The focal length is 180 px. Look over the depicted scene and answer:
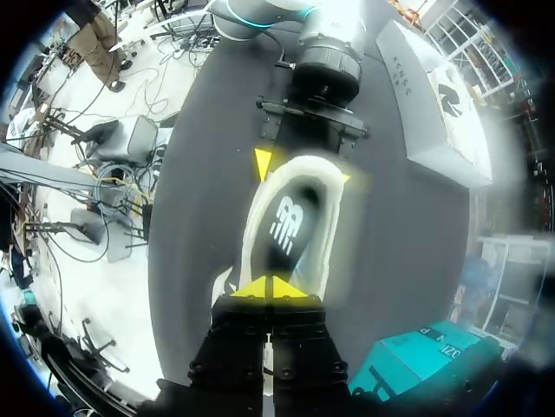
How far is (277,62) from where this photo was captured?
0.187 m

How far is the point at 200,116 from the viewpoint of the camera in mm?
235

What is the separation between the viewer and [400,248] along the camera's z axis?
247 millimetres

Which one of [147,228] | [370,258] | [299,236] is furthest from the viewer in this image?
[147,228]

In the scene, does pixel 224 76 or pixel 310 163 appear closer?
pixel 310 163

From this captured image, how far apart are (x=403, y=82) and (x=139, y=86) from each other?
1.737 metres

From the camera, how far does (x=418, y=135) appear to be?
0.725 ft

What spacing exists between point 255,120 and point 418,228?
1.084 ft

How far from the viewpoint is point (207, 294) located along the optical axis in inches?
8.88

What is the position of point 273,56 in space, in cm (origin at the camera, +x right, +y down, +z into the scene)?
(0.3, -28.2, 24.7)

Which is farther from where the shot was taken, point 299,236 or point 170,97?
point 170,97

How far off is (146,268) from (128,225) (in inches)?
12.80

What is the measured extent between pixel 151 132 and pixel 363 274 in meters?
1.100

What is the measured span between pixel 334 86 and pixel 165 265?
30.1cm

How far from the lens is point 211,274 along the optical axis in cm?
22.7

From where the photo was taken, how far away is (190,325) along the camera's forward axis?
8.71 inches

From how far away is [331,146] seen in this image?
244mm

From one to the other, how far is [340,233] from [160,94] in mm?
1469

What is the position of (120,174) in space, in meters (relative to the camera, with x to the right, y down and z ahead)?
(-0.824, -0.199, 0.736)

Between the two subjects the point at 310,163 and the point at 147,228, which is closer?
the point at 310,163

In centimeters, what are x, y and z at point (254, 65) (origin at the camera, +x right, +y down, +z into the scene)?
(-3.0, -25.1, 24.4)

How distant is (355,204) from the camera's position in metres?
0.244

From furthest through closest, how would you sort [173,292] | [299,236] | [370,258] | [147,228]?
[147,228] > [370,258] > [173,292] > [299,236]
